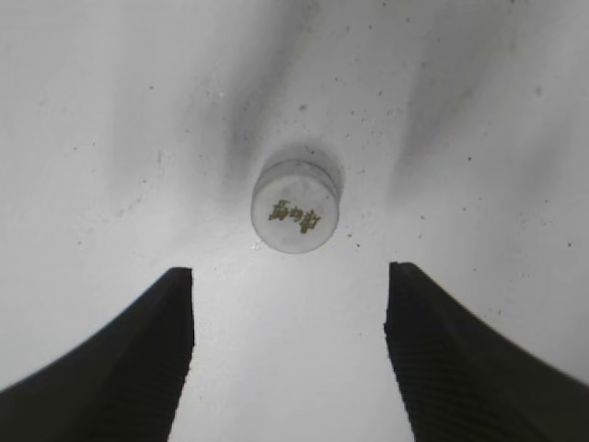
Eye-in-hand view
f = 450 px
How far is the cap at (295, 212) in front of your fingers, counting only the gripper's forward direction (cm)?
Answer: 3.5 cm
